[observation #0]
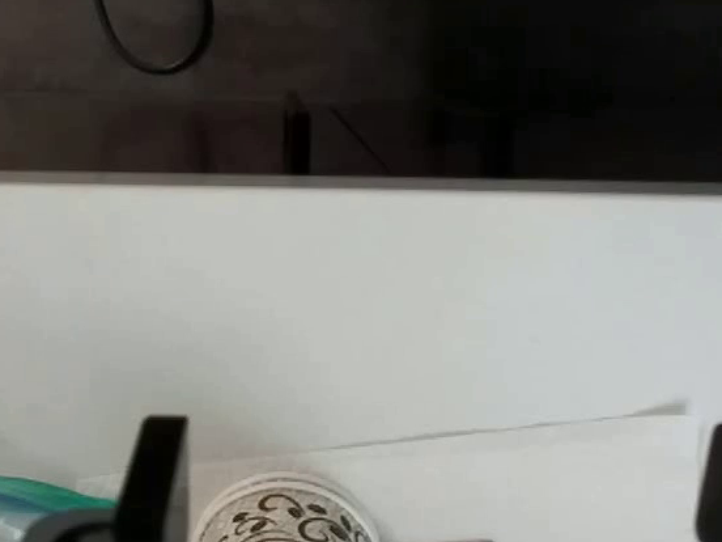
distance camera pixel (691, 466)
44.5 cm
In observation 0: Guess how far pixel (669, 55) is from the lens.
126.2 cm
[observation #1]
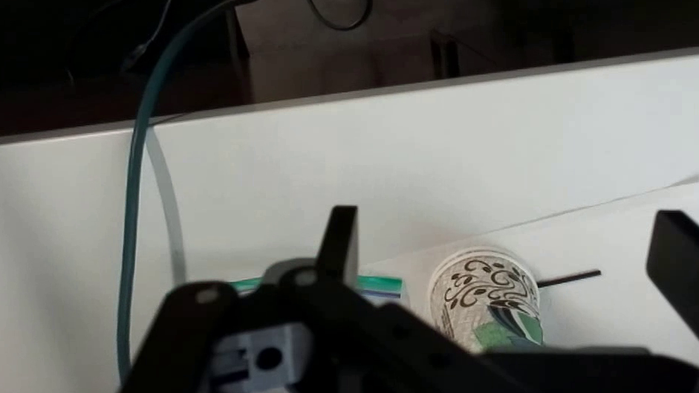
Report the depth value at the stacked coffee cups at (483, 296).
36.9 cm
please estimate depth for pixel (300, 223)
42.9 cm
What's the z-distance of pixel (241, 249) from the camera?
44.0 cm
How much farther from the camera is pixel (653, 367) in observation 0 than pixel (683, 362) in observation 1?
34.0 cm
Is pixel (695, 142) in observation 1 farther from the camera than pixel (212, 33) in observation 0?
no
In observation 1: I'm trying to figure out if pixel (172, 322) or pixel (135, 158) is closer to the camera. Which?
pixel (172, 322)
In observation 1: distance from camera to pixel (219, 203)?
42.7 cm
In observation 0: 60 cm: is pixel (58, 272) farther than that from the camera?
no
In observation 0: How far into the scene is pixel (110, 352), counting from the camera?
40.8 cm
